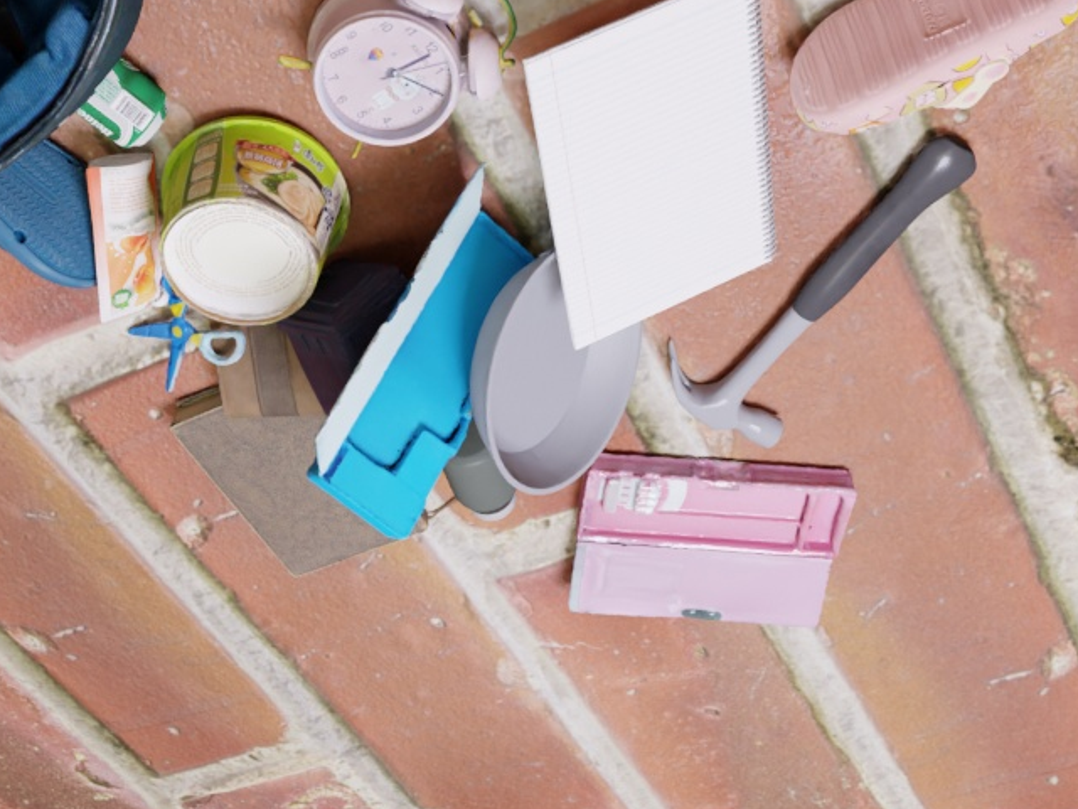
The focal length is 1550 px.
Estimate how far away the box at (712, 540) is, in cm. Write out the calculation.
Endpoints: (576, 529), (840, 545)
True size ≈ 23.6 cm
Size in pixels = sqrt((840 - 576)^2 + (545 - 529)^2) = 264 px
Depth = focal length * true size / size in pixels = 1550 * 23.6 / 264 = 138.6 cm
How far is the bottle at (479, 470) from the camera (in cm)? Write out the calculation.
Endpoints: (461, 444), (505, 516)
True size ≈ 7.2 cm
Size in pixels = sqrt((505 - 461)^2 + (516 - 444)^2) = 84 px
Depth = focal length * true size / size in pixels = 1550 * 7.2 / 84 = 132.9 cm
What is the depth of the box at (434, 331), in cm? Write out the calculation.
Endpoints: (509, 234), (349, 511)
True size ≈ 23.6 cm
Size in pixels = sqrt((509 - 349)^2 + (511 - 234)^2) = 320 px
Depth = focal length * true size / size in pixels = 1550 * 23.6 / 320 = 114.3 cm
